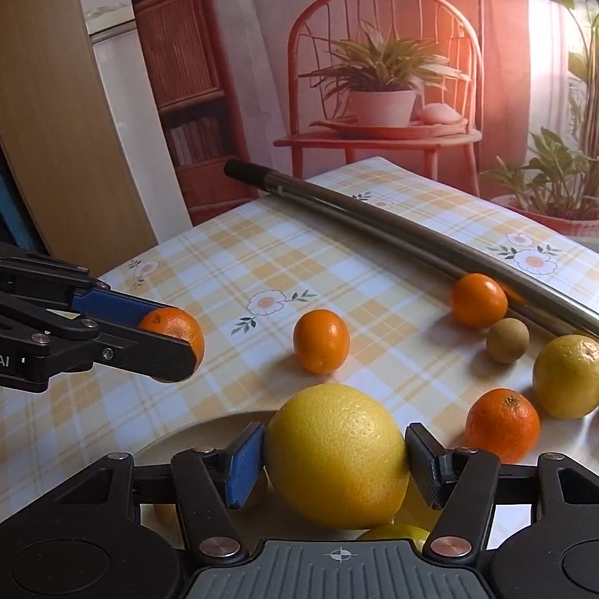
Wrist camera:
the lemon seen at x=335, y=455_width (millimeters) ... 49
the lemon seen at x=335, y=455 z-depth (millimeters) ... 121
the kiwi seen at x=507, y=338 camera depth (millimeters) ... 223
straight-line distance the lemon seen at x=335, y=455 to the kiwi seen at x=507, y=338 (millimeters) ... 151
